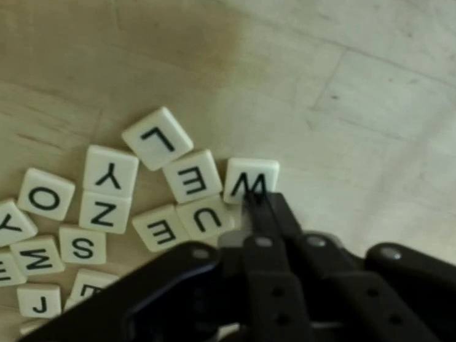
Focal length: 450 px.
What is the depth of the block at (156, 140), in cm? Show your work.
Actual span ≈ 1.9 cm
Edges: (136, 154), (180, 125)
Apparent span = √((180 − 136)² + (154 − 125)²) = 53 px
Depth = focal length × actual span / apparent span = 450 × 1.9 / 53 = 16.1 cm
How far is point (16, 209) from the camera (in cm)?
17.5
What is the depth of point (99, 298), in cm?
10.2
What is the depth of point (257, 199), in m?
0.159
